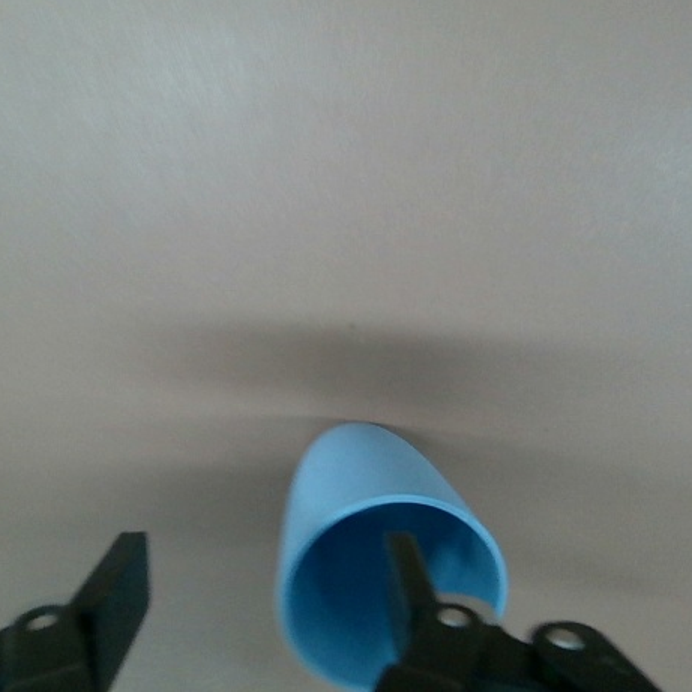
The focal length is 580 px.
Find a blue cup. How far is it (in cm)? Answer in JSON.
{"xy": [362, 485], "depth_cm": 18.7}
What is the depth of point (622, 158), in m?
0.248
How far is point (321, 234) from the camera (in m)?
0.252
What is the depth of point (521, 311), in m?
0.264
